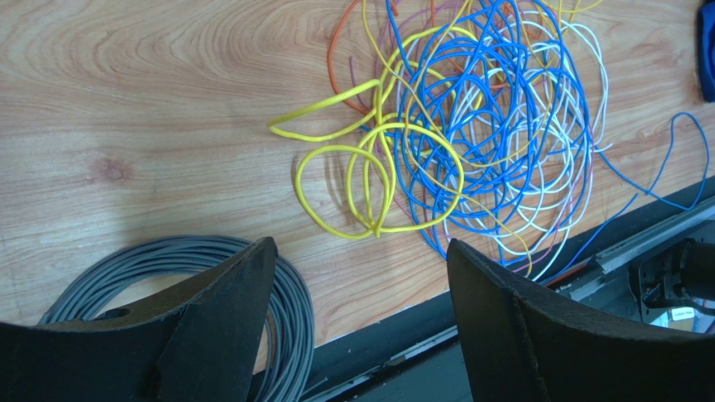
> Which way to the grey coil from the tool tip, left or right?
Left.
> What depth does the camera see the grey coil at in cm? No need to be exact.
16 centimeters.
